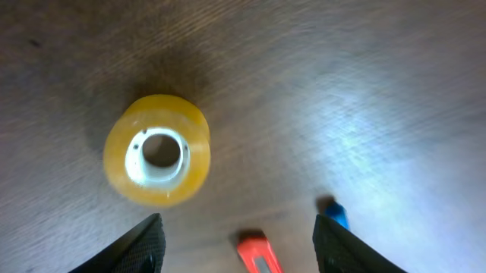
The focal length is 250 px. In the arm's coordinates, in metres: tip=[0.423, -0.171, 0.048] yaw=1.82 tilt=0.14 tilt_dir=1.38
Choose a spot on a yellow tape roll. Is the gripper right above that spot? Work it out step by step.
Yellow tape roll: at (161, 114)
Where the gripper would land: (228, 151)
Offset right in the picture ≈ -0.031 m
Offset up in the picture ≈ 0.033 m
Picture right, in the arm's axes = (cos(yaw), sin(yaw)) = (cos(1.82), sin(1.82)) = (-0.247, 0.969)
Picture up, in the arm's axes = (-sin(yaw), cos(yaw)) = (-0.969, -0.247)
Move = offset right × picture right + offset up × picture up = -0.031 × (-0.247, 0.969) + 0.033 × (-0.969, -0.247) = (-0.024, -0.038) m
Goal = tip + move = (0.423, -0.171) + (-0.024, -0.038) = (0.399, -0.209) m
Length of the move = √((-0.024)² + (-0.038)²) = 0.045 m
Lined up (within 0.02 m)? 0.045 ≥ 0.02, so no
